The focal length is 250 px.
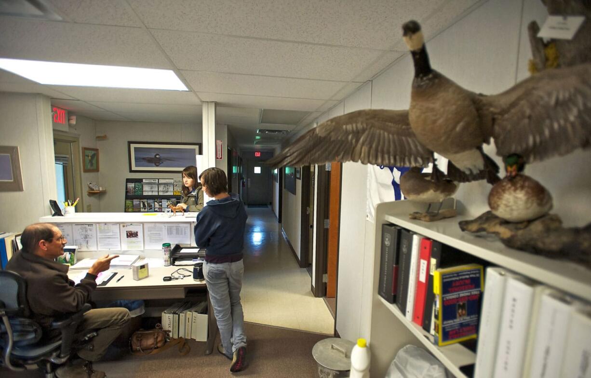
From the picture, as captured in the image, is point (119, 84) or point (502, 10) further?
point (119, 84)

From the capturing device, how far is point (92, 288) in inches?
69.9

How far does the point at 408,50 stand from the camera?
4.31 ft

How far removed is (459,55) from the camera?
103 centimetres

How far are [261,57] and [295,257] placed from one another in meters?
3.81

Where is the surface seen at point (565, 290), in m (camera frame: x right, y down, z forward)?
(0.45, 0.17, 0.42)

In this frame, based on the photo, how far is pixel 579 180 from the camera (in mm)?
639

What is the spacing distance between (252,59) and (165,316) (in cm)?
239

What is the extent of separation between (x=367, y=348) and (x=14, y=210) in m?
3.30

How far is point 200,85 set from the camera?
2055 millimetres

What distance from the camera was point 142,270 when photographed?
2.17m

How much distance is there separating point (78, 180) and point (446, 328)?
4358 millimetres

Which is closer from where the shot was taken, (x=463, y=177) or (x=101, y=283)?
(x=463, y=177)

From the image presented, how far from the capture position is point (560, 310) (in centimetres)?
42

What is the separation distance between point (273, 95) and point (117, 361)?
8.77 ft

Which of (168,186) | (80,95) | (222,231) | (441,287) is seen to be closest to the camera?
(441,287)

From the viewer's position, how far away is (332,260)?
3.41 metres

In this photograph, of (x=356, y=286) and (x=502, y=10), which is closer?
(x=502, y=10)

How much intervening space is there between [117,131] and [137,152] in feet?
1.39

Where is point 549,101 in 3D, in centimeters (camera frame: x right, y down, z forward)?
(47, -16, 47)

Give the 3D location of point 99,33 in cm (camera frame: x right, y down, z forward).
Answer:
(-95, -76, 124)

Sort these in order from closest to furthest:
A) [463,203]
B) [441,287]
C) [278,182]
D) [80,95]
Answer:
[441,287], [463,203], [80,95], [278,182]

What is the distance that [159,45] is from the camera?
1.35 metres
